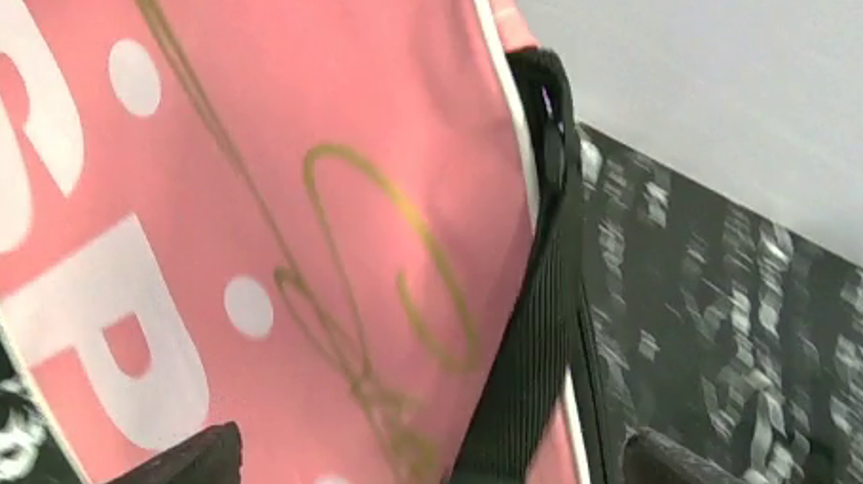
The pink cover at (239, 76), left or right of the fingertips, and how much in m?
My estimate is 0.049m left.
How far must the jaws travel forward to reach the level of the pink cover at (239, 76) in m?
Roughly 0.090m ahead of the tips.
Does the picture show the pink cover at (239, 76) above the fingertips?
Yes.
